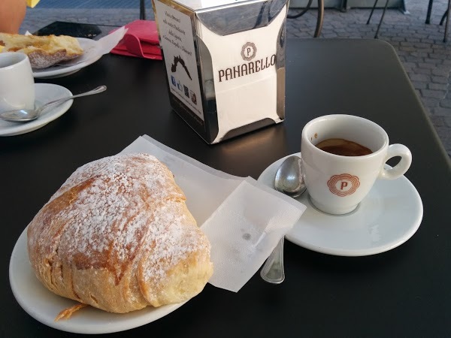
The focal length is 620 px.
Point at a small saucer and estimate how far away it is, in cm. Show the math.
Pixel: (361, 223)
Opposite edges: (294, 226), (422, 217)
Size in pixels = sqrt((422 - 294)^2 + (226 - 217)^2) = 128 px
Real size ≈ 9.2 cm
Distance = focal length * real size / size in pixels = 620 * 9.2 / 128 = 44.6 cm
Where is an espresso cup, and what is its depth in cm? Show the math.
Pixel: (349, 167)
Opposite edges: (303, 177), (401, 144)
Size in pixels = sqrt((401 - 303)^2 + (177 - 144)^2) = 103 px
Real size ≈ 7.6 cm
Distance = focal length * real size / size in pixels = 620 * 7.6 / 103 = 45.7 cm
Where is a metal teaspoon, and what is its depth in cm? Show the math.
Pixel: (293, 190)
Opposite edges: (272, 282), (295, 155)
Size in pixels = sqrt((295 - 272)^2 + (282 - 155)^2) = 129 px
Real size ≈ 10.0 cm
Distance = focal length * real size / size in pixels = 620 * 10.0 / 129 = 48.1 cm
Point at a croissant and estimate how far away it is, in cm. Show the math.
Pixel: (120, 238)
Opposite edges: (28, 224), (209, 251)
Size in pixels = sqrt((209 - 28)^2 + (251 - 224)^2) = 183 px
Real size ≈ 11.7 cm
Distance = focal length * real size / size in pixels = 620 * 11.7 / 183 = 39.6 cm
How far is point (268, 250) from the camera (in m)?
0.423
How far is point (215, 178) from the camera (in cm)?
48.8
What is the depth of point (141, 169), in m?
0.444
